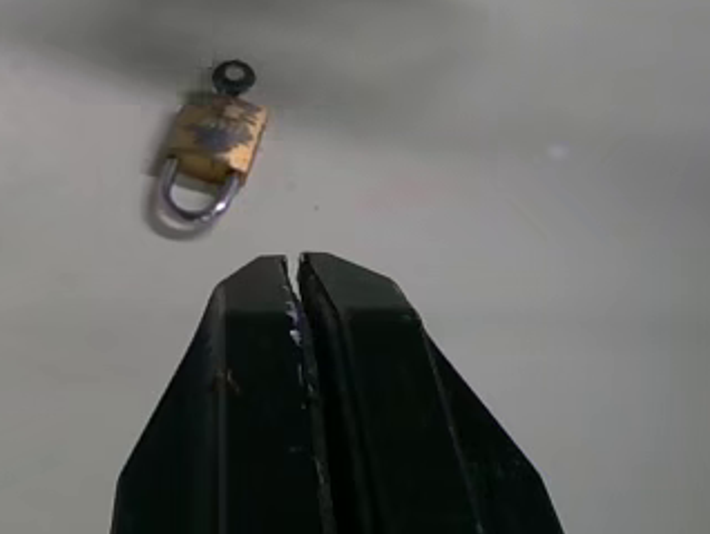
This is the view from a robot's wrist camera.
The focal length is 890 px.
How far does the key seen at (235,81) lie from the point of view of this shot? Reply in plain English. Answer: Estimated at 23.9 cm.
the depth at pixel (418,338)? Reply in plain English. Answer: Roughly 7.6 cm from the viewpoint.
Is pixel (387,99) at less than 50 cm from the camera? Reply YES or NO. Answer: YES.
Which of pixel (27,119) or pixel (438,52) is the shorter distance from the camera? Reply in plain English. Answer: Pixel (27,119).
